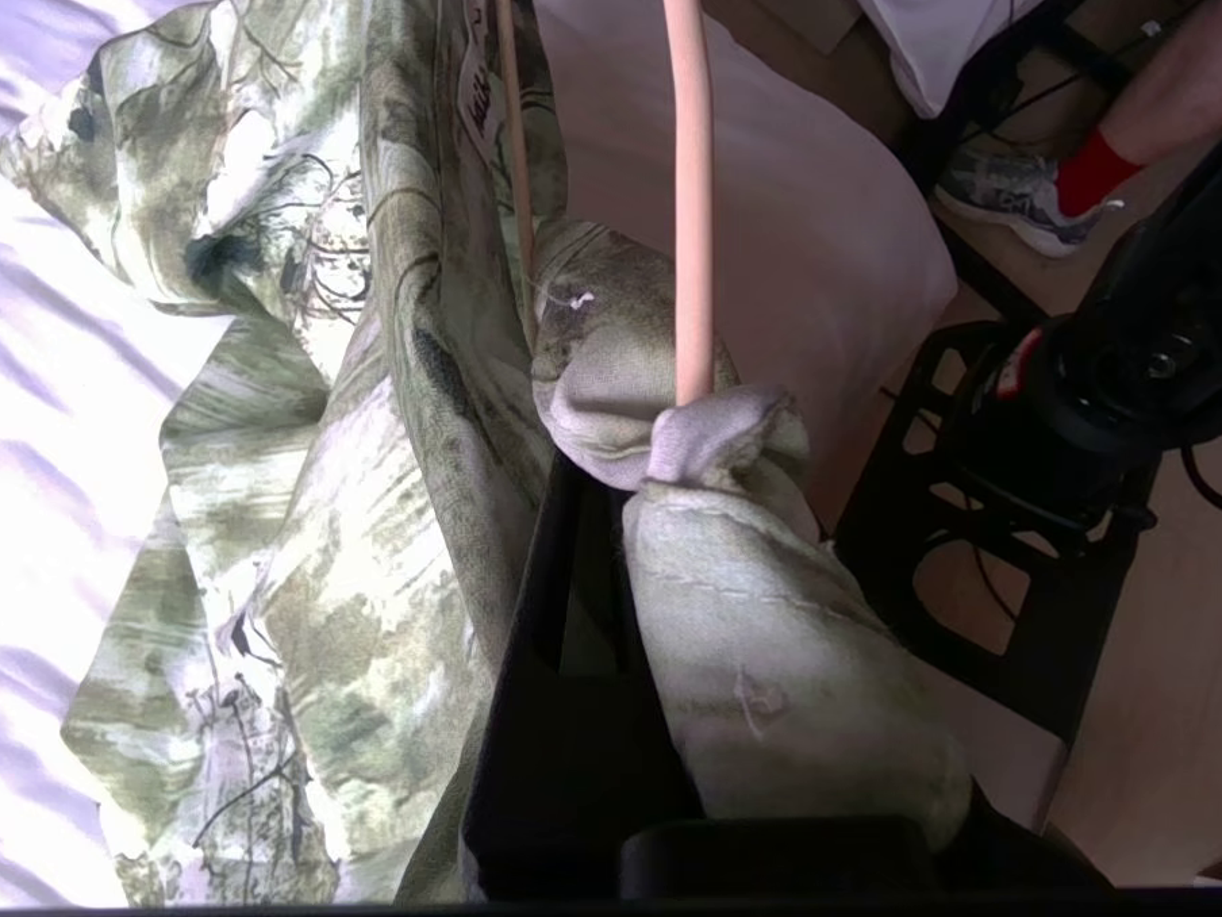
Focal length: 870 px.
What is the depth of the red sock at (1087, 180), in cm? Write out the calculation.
Physical span: about 11.6 cm
Opposite edges: (1061, 210), (1114, 152)
Span in pixels = sqrt((1114 - 1061)^2 + (210 - 152)^2) = 79 px
Depth = focal length * physical span / span in pixels = 870 * 11.6 / 79 = 127.7 cm
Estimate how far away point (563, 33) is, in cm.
53.8
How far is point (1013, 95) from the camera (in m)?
1.439
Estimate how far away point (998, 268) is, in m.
1.393
